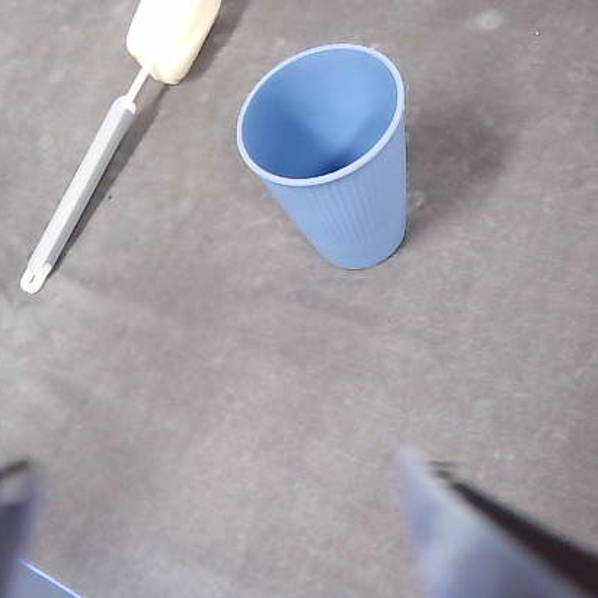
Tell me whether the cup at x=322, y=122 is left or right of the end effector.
right

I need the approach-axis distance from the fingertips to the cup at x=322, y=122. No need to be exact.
approx. 27 cm

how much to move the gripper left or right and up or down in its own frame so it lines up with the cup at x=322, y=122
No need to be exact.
6 cm right; 6 cm up

